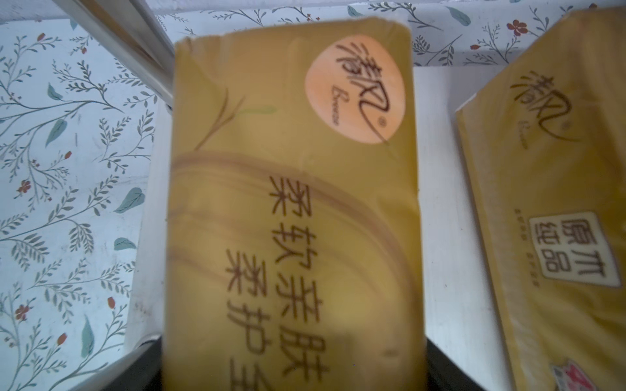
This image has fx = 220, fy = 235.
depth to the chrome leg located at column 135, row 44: 10.7 cm
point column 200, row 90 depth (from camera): 6.3 cm
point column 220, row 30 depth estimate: 24.1 cm
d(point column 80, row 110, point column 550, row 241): 37.6 cm
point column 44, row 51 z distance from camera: 25.1 cm
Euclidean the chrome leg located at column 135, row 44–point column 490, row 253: 20.5 cm
